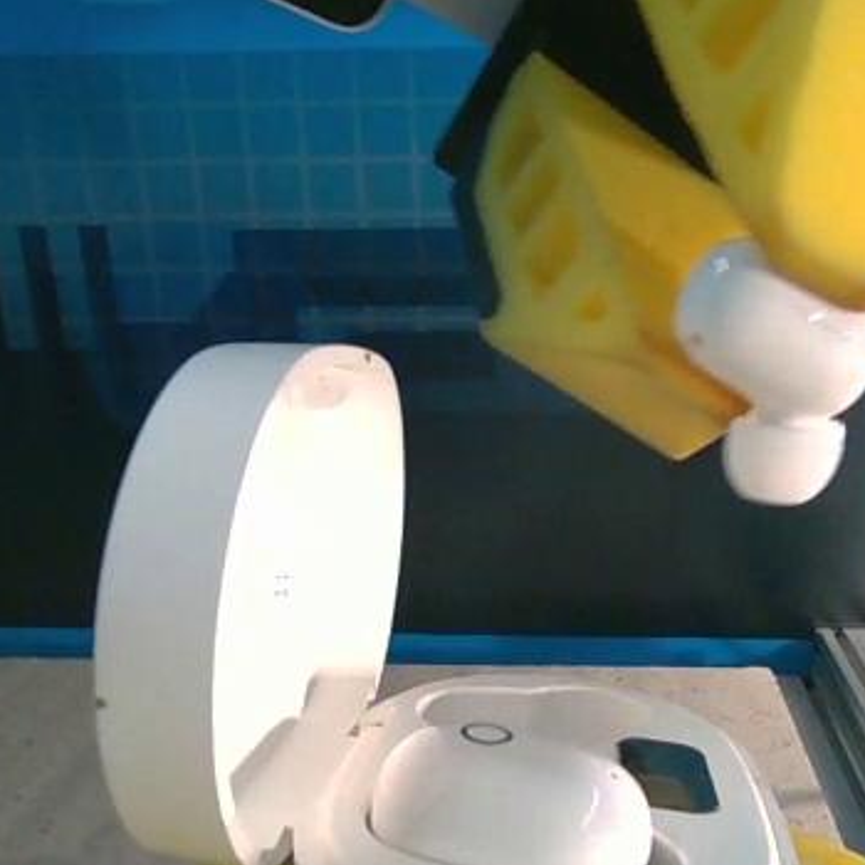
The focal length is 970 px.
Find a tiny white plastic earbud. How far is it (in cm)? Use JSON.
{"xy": [540, 814], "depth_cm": 8.0}
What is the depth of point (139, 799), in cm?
7.4
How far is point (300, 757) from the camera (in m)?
0.090
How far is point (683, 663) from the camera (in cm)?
72.9
